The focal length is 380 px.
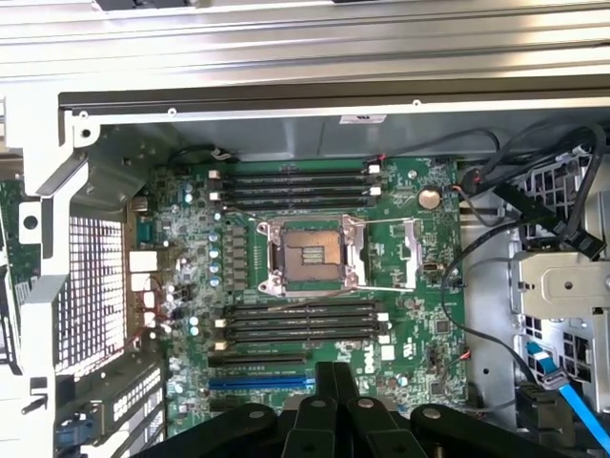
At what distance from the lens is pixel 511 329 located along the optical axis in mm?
368

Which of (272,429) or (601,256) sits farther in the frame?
(601,256)

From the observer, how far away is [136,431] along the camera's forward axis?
29.2cm

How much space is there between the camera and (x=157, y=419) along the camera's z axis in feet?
1.095

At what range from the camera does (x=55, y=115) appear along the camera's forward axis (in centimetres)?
20.8

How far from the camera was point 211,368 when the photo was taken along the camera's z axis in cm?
35.4

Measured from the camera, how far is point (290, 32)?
0.378 meters

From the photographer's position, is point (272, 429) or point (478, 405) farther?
point (478, 405)

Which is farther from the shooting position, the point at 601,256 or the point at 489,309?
the point at 489,309

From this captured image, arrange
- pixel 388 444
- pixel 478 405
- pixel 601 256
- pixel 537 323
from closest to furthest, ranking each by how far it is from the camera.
pixel 388 444 < pixel 601 256 < pixel 537 323 < pixel 478 405

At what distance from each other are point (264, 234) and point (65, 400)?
0.652ft

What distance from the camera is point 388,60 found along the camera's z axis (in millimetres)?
374

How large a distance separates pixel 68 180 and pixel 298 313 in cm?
21.7

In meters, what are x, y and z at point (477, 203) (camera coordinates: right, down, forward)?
(0.174, -0.030, 0.373)

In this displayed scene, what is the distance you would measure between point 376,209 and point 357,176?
3.7 centimetres

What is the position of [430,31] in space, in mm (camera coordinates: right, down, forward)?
(127, -202, 373)

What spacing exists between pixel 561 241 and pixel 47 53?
51.9 centimetres

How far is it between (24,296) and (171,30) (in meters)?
0.286

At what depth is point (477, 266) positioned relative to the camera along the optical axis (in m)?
0.370

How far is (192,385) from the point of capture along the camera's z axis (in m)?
0.353

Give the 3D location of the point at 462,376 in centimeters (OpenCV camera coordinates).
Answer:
(15.0, 13.6, 35.3)

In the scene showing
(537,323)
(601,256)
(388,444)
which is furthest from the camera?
(537,323)

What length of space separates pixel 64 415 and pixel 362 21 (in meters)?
0.410
